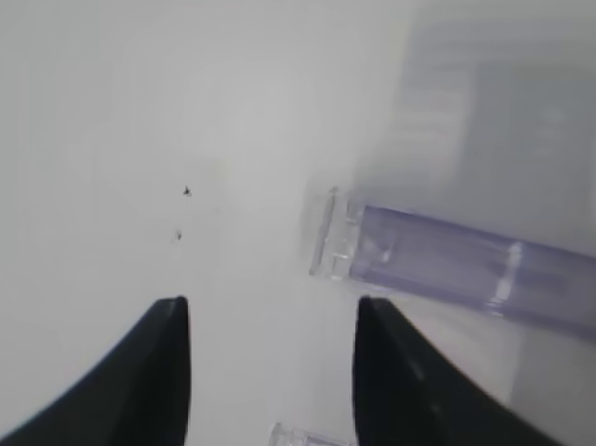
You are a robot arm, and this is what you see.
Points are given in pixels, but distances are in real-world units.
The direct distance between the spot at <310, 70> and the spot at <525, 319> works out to 138 mm.
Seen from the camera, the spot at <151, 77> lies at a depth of 271 mm.
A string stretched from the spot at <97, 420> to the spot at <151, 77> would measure 217 mm.
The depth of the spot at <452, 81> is 257 mm.
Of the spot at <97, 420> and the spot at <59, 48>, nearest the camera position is the spot at <97, 420>.
